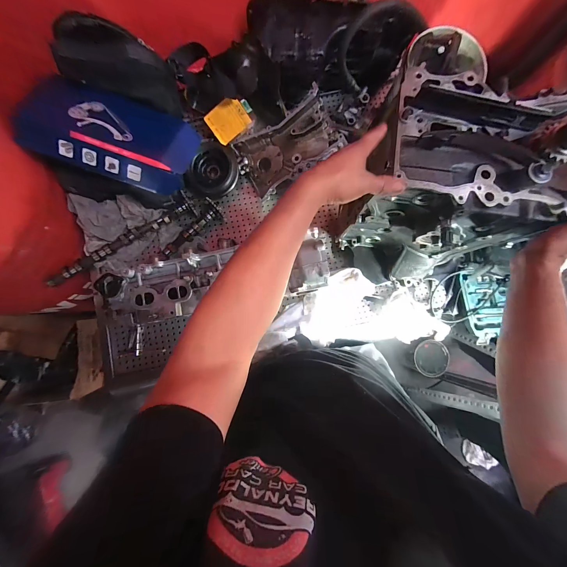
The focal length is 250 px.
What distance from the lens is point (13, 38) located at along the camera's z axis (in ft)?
1.850

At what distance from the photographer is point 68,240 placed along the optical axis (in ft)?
2.337

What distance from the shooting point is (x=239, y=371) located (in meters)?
0.262

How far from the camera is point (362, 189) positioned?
1.039 feet

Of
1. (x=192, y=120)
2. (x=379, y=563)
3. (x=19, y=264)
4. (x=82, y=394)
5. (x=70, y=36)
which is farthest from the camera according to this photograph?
(x=82, y=394)

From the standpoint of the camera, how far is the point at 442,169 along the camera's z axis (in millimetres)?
347

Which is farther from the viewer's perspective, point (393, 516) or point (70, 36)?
point (70, 36)

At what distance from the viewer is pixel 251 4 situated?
0.591 m

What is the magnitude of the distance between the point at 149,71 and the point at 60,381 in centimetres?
137.0

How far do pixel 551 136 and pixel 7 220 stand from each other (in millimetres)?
962

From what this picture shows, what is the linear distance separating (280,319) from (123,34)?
0.690m

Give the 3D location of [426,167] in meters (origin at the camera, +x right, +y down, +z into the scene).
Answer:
(0.198, -0.161, 0.347)

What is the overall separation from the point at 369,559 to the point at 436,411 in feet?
3.531

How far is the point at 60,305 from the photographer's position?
0.809 metres

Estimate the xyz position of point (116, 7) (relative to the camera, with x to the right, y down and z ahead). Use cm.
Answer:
(-39.3, -64.7, 58.6)

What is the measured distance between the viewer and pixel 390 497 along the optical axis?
0.721ft

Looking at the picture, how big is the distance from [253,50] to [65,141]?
467mm

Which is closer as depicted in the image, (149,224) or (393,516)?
(393,516)

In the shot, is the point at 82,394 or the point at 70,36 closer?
the point at 70,36

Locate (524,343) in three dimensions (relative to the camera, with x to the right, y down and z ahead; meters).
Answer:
(0.307, 0.077, 0.317)

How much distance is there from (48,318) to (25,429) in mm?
604

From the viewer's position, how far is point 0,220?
514mm

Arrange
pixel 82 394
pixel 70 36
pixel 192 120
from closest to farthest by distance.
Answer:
pixel 70 36
pixel 192 120
pixel 82 394
